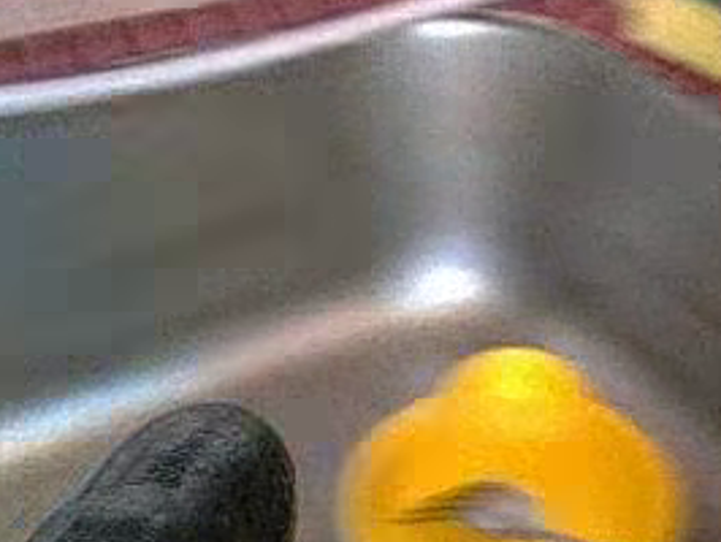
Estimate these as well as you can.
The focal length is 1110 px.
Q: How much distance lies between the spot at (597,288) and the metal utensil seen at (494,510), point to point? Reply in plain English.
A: About 13.1 centimeters apart.
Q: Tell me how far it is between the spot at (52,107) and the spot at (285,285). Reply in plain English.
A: 12.2 centimeters
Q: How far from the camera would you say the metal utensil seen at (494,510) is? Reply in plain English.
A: Estimated at 34.8 centimeters.
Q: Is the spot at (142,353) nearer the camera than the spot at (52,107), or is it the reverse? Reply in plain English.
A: It's the spot at (52,107).
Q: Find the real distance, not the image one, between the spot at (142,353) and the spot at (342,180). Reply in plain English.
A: Around 10.6 centimeters, point to point.
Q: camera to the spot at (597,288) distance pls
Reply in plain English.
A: Maybe 44.4 centimeters.
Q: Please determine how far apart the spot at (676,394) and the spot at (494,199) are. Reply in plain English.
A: That's roughly 11.5 centimeters.
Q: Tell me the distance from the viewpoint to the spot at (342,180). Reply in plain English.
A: It's roughly 46.1 centimeters from the lens.
